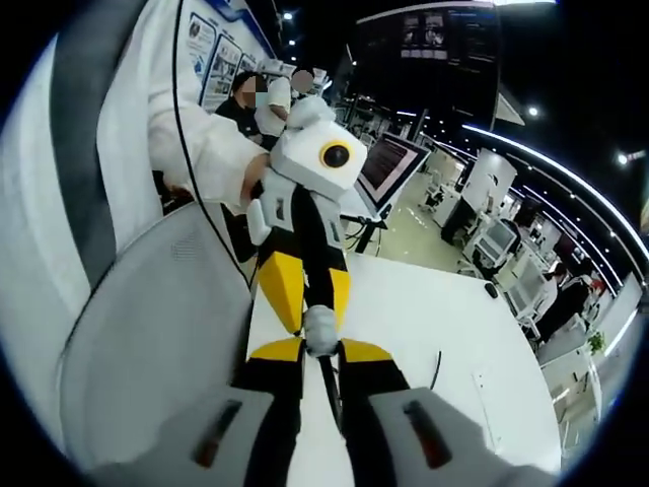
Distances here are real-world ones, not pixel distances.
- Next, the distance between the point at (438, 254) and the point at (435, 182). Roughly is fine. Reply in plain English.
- I get 221 cm.
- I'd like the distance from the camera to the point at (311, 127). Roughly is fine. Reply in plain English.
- Maybe 15 cm.
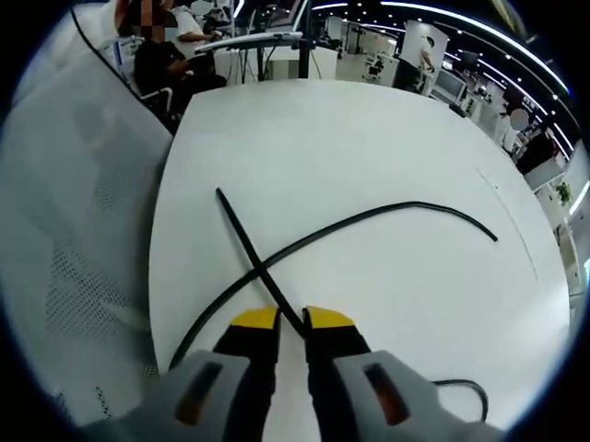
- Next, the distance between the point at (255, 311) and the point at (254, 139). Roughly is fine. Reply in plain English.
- I get 23 cm.
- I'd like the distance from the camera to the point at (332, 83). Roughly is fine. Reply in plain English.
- Maybe 45 cm.
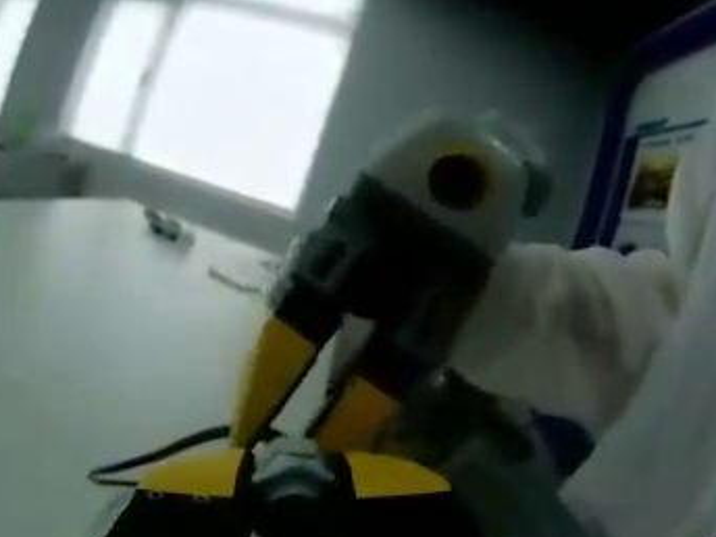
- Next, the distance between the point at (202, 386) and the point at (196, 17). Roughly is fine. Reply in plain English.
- I get 237 cm.
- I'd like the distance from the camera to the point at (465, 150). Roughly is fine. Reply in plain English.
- Maybe 18 cm.
